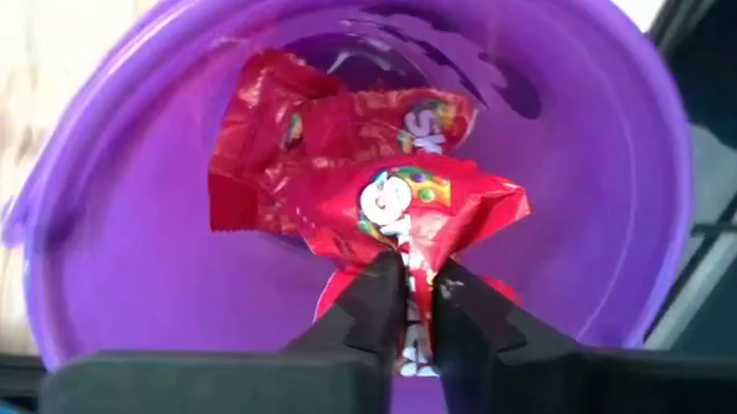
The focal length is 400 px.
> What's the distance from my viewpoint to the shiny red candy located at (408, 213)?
9.4 centimetres
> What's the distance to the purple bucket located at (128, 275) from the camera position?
9.5 centimetres
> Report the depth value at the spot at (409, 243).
9.3 centimetres
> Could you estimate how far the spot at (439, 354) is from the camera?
9.1 centimetres
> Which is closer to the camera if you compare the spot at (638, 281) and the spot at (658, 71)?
The spot at (658, 71)
